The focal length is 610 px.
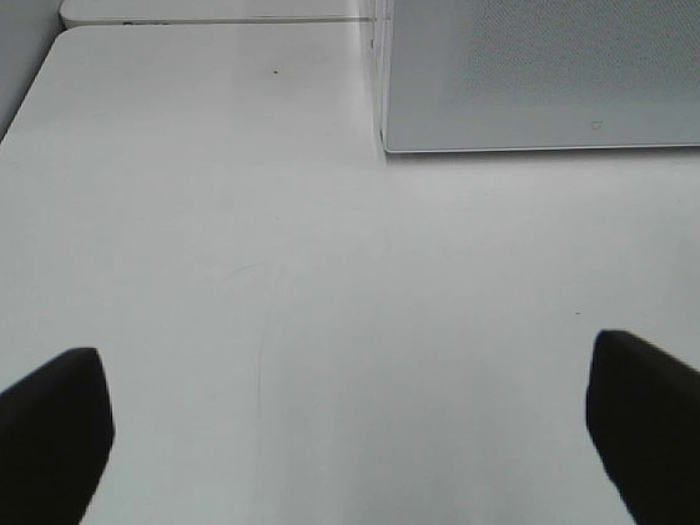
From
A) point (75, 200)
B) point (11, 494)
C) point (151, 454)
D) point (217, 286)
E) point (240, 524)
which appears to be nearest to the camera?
point (11, 494)

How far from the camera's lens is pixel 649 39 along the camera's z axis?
0.443 meters

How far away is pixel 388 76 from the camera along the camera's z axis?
0.465 m

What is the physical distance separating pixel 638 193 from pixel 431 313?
8.32 inches

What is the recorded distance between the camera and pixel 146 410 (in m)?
0.381

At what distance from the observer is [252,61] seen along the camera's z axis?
25.00 inches

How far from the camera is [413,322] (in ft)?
1.380

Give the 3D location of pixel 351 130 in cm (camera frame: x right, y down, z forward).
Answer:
(0.1, -12.1, 55.9)

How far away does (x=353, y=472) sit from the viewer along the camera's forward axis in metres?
0.354

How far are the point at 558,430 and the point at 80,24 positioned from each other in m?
0.647

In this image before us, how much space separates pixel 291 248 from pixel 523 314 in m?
0.175

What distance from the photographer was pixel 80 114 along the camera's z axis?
58.0 cm

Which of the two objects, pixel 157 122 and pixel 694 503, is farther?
pixel 157 122

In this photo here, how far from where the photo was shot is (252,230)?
480mm

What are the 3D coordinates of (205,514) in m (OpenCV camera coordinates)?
(-0.079, 0.137, 0.340)

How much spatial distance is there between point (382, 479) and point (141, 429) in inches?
5.76

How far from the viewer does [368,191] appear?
19.94 inches

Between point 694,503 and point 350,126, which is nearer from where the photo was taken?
point 694,503

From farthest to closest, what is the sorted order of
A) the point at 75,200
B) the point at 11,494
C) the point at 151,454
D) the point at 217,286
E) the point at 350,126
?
the point at 350,126 > the point at 75,200 > the point at 217,286 > the point at 151,454 > the point at 11,494

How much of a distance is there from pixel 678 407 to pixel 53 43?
739 millimetres

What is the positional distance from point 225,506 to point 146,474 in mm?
51

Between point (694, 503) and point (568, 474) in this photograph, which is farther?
point (568, 474)

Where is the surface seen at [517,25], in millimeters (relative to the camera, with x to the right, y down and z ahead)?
(118, -167, 433)
